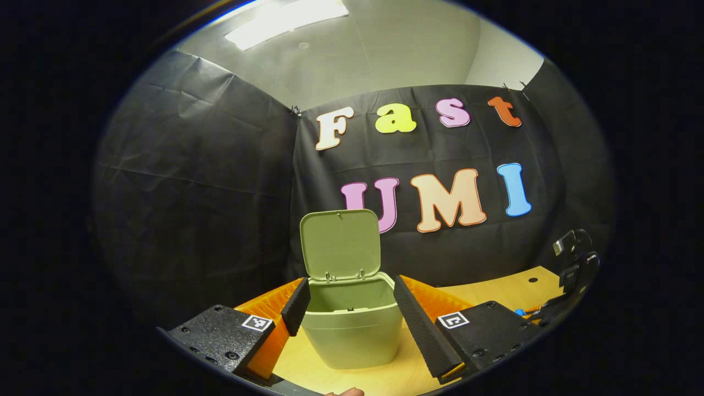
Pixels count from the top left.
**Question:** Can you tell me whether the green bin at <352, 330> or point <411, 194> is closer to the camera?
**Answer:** The green bin at <352, 330> sits closer.

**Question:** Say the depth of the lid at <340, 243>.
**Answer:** Looks like 41.5 centimetres.

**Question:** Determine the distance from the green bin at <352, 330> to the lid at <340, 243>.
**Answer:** Straight line: 23.7 centimetres.

